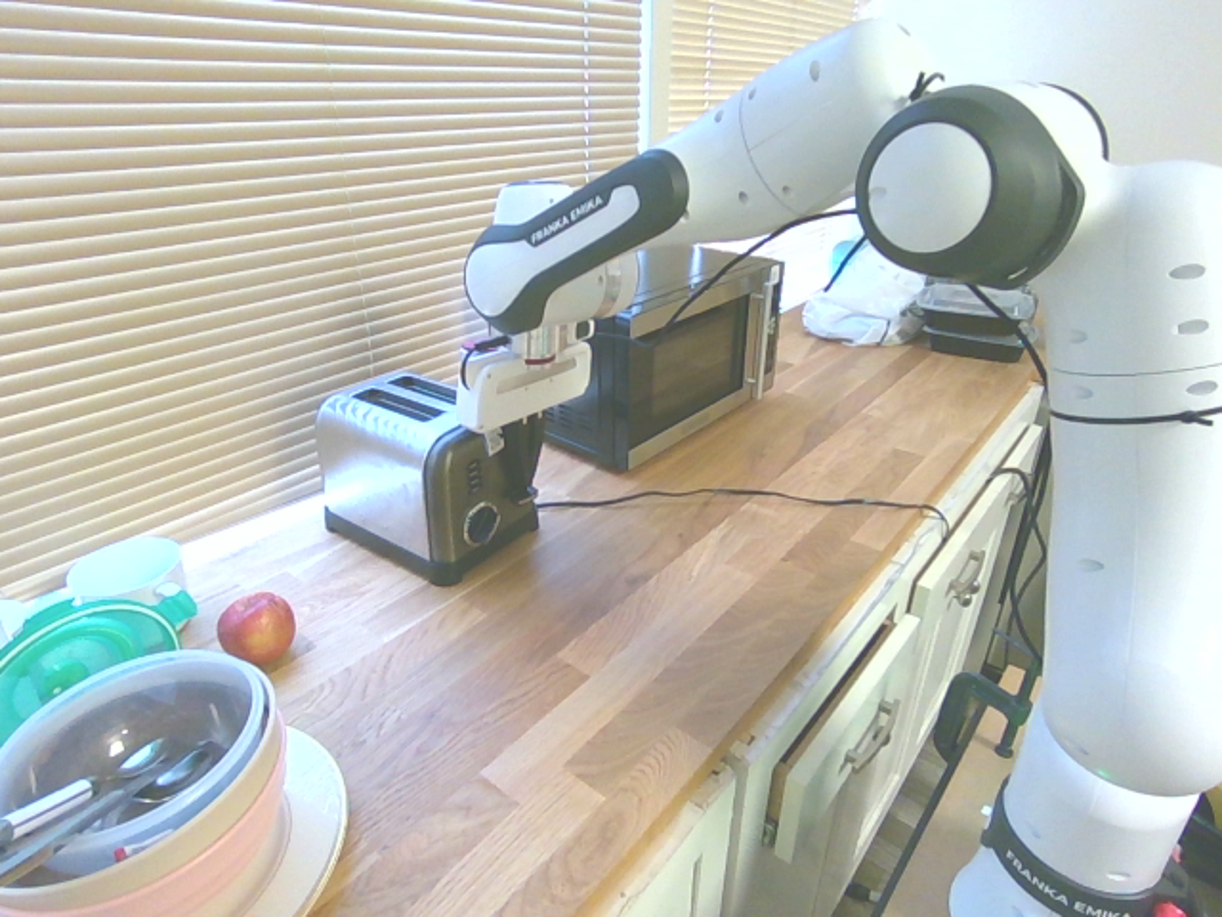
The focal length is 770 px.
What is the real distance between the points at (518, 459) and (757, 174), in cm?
47.5
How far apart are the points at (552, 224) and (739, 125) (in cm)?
17.0
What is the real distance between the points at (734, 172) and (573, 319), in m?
0.24
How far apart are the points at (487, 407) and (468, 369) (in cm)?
4.6
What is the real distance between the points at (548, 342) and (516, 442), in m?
0.14
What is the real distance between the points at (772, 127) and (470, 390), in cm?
41.3
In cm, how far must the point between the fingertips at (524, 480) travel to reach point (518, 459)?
3.5
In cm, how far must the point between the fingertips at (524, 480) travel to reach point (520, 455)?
4.2
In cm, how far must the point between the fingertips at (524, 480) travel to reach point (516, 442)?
5.9
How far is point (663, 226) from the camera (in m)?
0.59
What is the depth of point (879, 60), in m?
0.49
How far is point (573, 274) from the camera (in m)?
0.64
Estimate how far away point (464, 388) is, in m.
0.82
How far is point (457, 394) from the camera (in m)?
0.83
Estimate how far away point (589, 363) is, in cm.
94.7
